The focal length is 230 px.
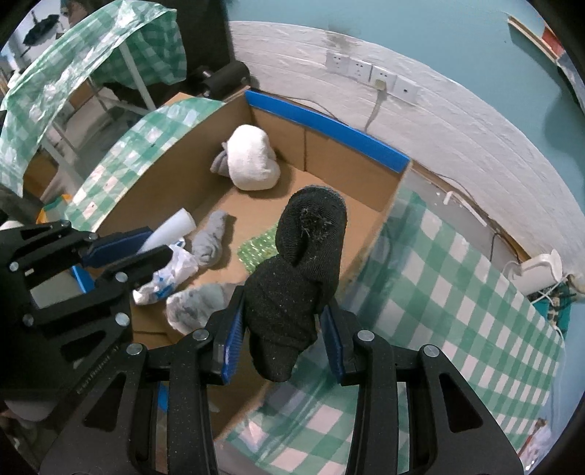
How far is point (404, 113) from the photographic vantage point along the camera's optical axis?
2.019 ft

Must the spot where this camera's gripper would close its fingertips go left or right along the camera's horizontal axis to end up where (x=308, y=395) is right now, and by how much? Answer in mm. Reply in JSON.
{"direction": "right", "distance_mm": 27}

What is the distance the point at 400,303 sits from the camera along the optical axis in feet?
0.758

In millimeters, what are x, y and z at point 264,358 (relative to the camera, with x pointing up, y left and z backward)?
(-57, 9, -94)

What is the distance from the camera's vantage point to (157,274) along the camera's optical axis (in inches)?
9.17

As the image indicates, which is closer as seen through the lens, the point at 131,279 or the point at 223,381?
the point at 223,381

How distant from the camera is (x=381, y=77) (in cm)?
55.9

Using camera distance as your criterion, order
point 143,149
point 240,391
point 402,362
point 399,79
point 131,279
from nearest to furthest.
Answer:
point 402,362
point 131,279
point 240,391
point 143,149
point 399,79

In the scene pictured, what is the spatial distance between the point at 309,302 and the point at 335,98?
90.4cm

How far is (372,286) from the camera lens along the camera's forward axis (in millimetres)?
246

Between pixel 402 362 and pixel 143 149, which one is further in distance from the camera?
pixel 143 149

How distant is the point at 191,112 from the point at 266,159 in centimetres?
27.5

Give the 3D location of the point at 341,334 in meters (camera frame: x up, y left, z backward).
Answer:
(-0.037, -0.022, -0.077)

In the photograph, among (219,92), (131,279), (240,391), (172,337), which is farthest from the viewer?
(219,92)

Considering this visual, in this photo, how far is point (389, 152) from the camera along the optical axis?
19.6 centimetres

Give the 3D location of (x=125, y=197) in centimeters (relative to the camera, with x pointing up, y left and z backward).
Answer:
(4.2, 17.0, -19.9)

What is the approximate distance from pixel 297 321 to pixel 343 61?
0.843 meters

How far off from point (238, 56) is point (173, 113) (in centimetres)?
73.3

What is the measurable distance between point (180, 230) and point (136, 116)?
137.2 centimetres

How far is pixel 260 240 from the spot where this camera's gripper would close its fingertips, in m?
0.149

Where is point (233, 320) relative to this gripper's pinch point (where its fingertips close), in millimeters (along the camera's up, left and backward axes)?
(2, 21, 43)

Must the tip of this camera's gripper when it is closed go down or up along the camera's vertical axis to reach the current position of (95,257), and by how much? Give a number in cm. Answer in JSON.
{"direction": "up", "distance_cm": 2.4}

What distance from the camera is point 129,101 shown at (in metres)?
0.778

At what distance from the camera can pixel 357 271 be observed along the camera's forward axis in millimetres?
152

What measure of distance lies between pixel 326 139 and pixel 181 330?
0.885ft

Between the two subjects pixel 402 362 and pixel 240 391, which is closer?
pixel 402 362

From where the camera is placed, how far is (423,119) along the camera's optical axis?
581 mm
